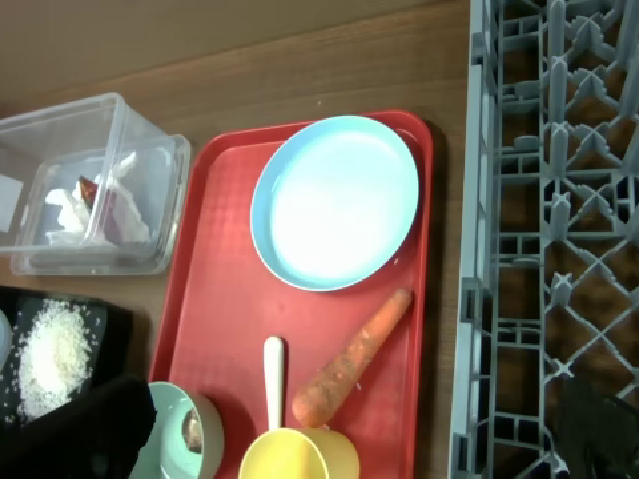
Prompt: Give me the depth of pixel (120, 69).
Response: 682 mm

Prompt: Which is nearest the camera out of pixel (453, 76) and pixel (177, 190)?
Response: Pixel (453, 76)

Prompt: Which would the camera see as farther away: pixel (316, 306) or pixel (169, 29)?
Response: Pixel (169, 29)

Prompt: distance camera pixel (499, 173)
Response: 358 mm

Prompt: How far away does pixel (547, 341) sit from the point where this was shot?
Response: 316 mm

